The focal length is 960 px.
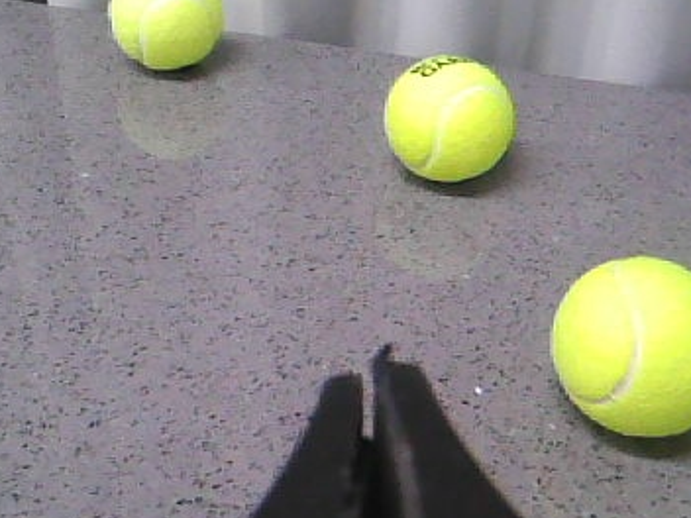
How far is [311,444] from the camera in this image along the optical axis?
0.315 ft

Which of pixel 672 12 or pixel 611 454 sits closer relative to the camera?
pixel 611 454

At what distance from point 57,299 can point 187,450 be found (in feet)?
0.347

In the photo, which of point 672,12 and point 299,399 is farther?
point 672,12

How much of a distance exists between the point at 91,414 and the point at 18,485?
0.123 ft

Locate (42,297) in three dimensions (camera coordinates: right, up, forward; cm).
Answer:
(-13.2, -1.6, 42.6)

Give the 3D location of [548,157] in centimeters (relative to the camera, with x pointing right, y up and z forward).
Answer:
(11.5, 5.7, 54.3)

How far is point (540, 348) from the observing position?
1.362 feet

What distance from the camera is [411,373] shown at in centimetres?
11.5

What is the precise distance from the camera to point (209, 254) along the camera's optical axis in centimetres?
45.6

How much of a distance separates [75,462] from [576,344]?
18.6cm

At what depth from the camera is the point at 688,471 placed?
1.202ft

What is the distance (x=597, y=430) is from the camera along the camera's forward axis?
0.380 metres

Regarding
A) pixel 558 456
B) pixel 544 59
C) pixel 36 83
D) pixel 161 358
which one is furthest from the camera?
pixel 544 59

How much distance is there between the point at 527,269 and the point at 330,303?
3.83 inches

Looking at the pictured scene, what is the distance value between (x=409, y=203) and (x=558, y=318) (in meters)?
0.140

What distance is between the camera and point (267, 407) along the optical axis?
38.1cm

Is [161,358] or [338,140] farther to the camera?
[338,140]

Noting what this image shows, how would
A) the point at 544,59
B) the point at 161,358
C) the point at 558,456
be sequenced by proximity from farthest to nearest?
the point at 544,59, the point at 161,358, the point at 558,456

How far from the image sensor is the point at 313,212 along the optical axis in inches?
19.20

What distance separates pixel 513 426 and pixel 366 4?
371 millimetres

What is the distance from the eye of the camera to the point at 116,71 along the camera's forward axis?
1.976 feet

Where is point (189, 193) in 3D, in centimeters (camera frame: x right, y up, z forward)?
(-8.0, 3.4, 49.5)
